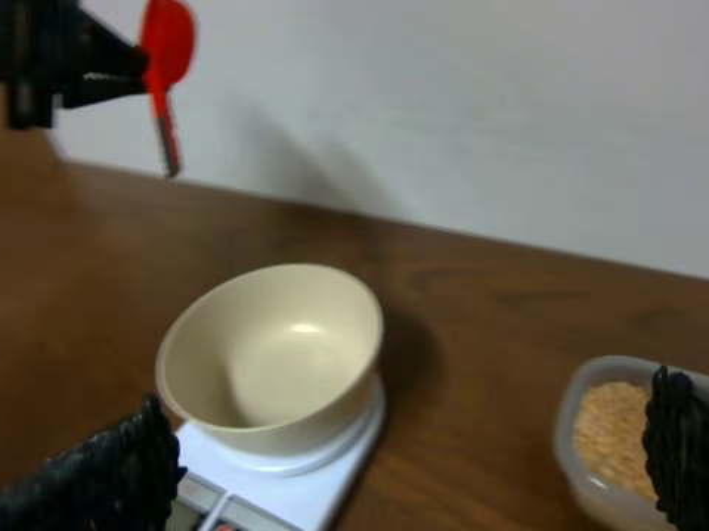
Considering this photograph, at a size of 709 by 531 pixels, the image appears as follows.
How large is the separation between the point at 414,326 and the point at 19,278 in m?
0.548

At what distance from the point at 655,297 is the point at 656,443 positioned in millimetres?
481

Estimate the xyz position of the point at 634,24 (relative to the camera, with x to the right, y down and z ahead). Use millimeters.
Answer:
(245, -212, 395)

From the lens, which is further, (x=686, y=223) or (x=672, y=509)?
(x=686, y=223)

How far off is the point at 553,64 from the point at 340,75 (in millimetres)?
247

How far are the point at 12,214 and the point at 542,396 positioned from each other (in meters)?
0.881

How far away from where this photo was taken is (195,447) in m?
0.399

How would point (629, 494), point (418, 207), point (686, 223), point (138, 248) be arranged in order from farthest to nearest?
point (138, 248) > point (418, 207) > point (686, 223) > point (629, 494)

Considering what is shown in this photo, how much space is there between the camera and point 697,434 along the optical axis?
7.1 cm

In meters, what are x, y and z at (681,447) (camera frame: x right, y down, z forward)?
(0.053, 0.030, 0.073)

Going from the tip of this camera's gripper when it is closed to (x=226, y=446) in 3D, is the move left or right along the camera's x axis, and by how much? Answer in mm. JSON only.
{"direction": "left", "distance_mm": 95}

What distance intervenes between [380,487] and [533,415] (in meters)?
0.142

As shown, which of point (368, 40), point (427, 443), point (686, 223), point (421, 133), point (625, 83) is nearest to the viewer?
point (427, 443)

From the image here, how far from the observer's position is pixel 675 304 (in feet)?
1.539

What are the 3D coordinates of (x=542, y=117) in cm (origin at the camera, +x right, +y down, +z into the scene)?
(19.7, -15.5, 48.2)

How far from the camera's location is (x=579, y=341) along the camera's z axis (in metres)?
0.451

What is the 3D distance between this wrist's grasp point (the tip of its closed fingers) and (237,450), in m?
0.284

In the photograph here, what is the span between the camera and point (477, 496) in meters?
0.353

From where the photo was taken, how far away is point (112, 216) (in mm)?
795

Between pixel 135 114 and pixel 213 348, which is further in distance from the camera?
pixel 135 114

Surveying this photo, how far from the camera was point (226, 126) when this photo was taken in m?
0.719

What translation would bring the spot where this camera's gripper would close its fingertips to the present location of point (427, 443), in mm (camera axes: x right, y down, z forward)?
(53, 113, 300)

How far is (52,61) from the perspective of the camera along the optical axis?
318 millimetres

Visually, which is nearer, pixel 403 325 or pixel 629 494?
pixel 629 494

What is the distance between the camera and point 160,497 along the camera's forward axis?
96 millimetres

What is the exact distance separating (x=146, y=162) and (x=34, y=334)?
0.390 metres

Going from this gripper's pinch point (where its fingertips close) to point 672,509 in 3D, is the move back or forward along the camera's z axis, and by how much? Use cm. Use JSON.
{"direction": "back", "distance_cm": 2.0}
